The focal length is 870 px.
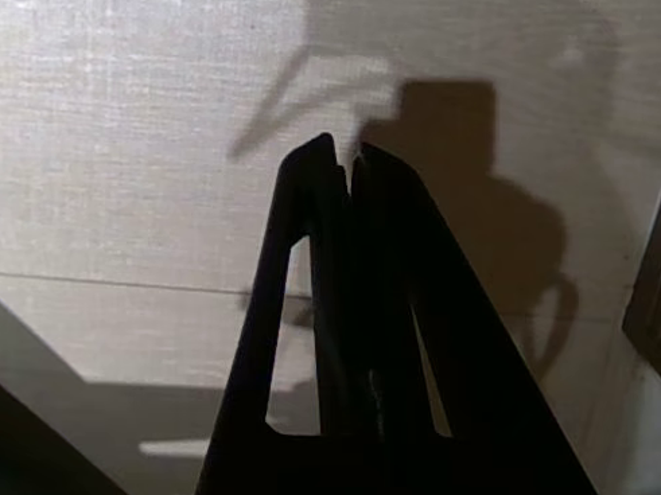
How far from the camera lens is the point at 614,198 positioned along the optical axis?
18.93 inches

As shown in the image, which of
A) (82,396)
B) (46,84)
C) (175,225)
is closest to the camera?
(46,84)

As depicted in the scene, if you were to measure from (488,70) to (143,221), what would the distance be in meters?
0.20

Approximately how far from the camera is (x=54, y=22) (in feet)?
1.39

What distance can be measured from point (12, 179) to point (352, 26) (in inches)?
7.75

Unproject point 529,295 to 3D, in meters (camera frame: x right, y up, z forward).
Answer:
(0.111, -0.026, 0.502)

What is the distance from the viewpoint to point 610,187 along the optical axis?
0.48 meters

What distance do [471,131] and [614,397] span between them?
193 mm

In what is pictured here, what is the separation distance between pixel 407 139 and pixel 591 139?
0.10 meters

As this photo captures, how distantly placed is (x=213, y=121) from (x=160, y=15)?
0.06m

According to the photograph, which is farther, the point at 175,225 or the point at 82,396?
the point at 82,396

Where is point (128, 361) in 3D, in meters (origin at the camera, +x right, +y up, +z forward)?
(-0.118, -0.066, 0.504)

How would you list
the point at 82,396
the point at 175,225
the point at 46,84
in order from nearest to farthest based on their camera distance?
the point at 46,84 < the point at 175,225 < the point at 82,396

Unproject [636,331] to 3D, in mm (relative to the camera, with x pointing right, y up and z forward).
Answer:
(170, -46, 500)

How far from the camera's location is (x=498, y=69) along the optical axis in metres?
0.45

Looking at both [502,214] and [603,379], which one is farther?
[603,379]

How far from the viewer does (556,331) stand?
51.3 cm

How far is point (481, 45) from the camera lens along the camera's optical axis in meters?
0.44

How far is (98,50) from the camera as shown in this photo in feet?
1.41

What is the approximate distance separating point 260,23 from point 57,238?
163 mm

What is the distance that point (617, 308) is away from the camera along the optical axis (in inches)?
20.05

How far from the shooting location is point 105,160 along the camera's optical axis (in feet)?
1.49

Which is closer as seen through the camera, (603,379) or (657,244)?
(657,244)
